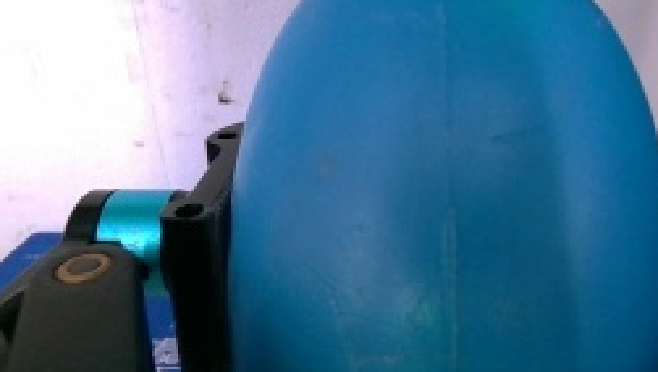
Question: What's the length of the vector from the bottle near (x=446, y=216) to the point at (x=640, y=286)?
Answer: 0.025 m.

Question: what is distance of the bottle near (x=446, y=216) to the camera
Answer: 0.065 m.

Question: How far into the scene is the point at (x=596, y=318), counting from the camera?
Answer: 0.064 m.

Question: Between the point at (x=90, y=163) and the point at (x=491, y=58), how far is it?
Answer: 0.308 m.

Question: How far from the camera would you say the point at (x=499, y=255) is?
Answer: 0.064 m.

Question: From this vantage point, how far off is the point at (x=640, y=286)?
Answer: 0.066 m.

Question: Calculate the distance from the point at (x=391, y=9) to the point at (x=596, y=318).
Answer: 0.046 m.

